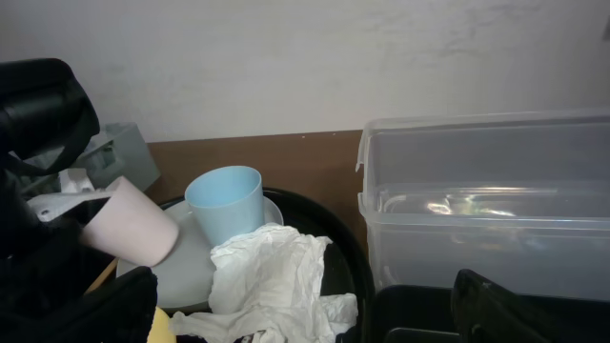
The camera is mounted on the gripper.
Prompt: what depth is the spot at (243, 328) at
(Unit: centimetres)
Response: 20.8

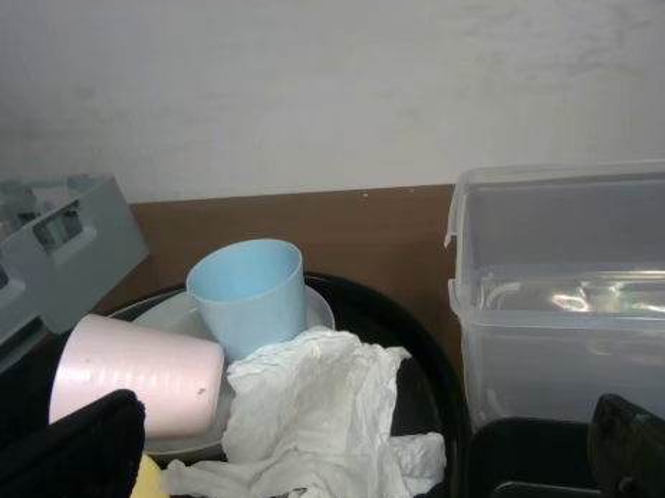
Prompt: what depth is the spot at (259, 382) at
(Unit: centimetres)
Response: 30.4

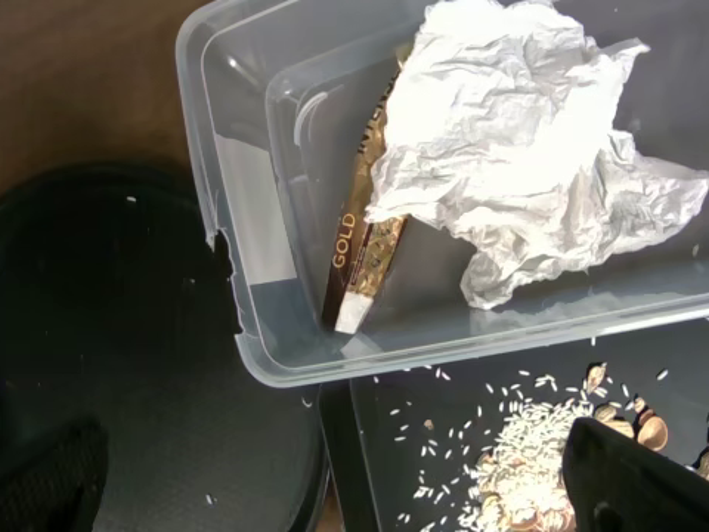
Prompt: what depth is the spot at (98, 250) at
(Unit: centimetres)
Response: 36.1

